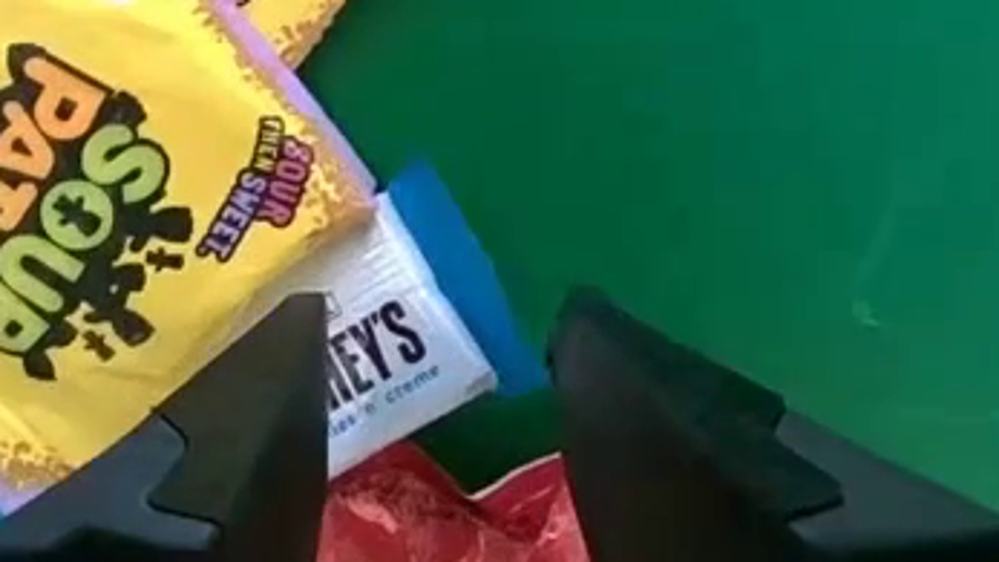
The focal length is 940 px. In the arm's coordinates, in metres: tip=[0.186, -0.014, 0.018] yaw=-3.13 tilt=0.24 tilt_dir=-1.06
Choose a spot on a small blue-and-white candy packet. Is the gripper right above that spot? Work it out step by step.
Small blue-and-white candy packet: at (392, 329)
Going straight down, the gripper lands at: (457, 303)
Gap right in the image ~ -0.008 m
Gap up in the image ~ -0.003 m
Image right, in the arm's axes = (cos(yaw), sin(yaw)) = (cos(-3.13), sin(-3.13)) = (-1.000, -0.012)
Image up, in the arm's axes = (-sin(yaw), cos(yaw)) = (0.012, -1.000)
Move = gap right * image right + gap up * image up = -0.008 * (-1.000, -0.012) + (-0.003) * (0.012, -1.000) = (0.008, 0.003) m
Goal = tip + move = (0.186, -0.014) + (0.008, 0.003) = (0.194, -0.011) m
Length of the move = sqrt(0.008**2 + 0.003**2) = 0.009 m
Lined up (within 0.02 m)? 0.009 < 0.02, so yes
